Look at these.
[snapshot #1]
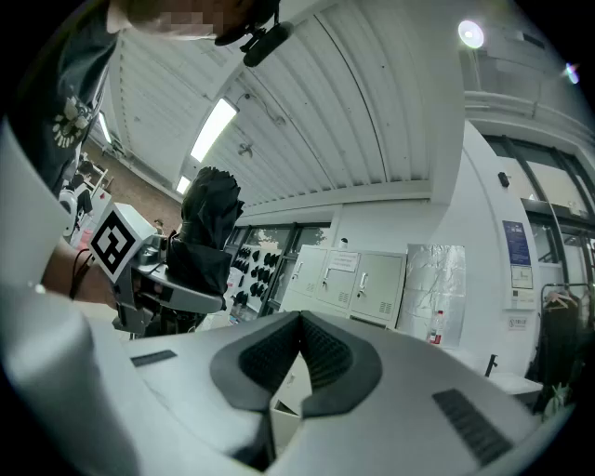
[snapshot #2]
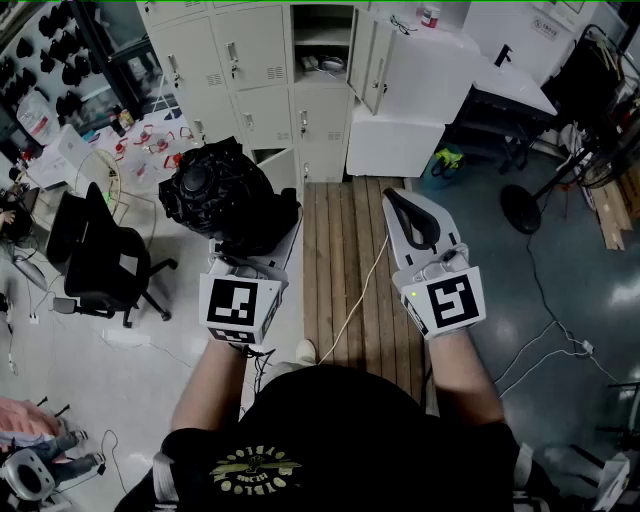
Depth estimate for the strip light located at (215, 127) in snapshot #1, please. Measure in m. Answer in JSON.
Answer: {"answer_m": 1.12}
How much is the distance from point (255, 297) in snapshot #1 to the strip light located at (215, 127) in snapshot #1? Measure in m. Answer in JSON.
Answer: {"answer_m": 2.81}
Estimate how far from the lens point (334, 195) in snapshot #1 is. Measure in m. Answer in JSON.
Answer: {"answer_m": 1.99}
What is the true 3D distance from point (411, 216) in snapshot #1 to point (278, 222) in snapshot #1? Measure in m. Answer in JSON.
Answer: {"answer_m": 2.49}
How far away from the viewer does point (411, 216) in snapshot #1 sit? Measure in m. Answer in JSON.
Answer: {"answer_m": 1.31}
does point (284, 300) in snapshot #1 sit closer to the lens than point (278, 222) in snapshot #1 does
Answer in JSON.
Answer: {"answer": true}
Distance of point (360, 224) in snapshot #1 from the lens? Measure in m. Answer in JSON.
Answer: {"answer_m": 1.65}
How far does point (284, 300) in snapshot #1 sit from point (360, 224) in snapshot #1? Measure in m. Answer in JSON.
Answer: {"answer_m": 1.23}
